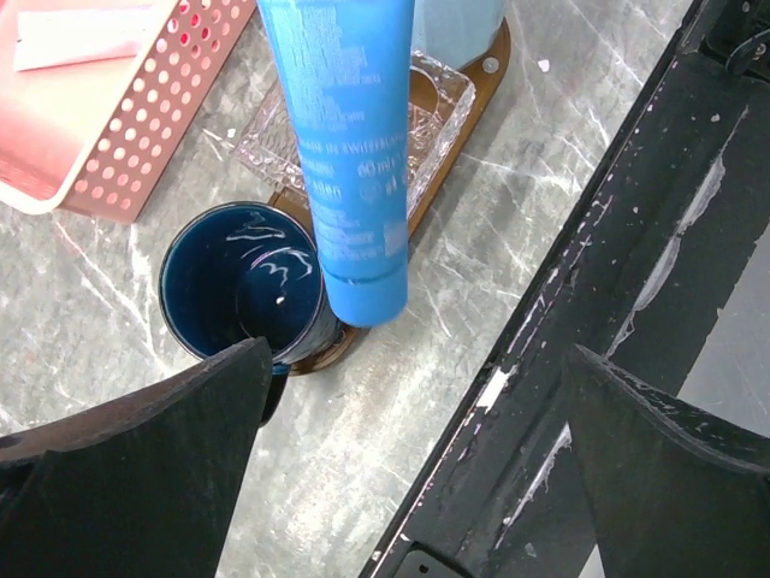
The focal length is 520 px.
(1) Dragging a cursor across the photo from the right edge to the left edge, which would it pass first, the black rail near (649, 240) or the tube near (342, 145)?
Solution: the black rail
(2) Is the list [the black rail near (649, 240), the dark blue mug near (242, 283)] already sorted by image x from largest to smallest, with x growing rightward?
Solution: yes
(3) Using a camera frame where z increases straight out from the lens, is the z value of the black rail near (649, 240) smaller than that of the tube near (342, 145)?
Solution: no
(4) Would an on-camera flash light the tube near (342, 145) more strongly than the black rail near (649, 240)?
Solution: yes
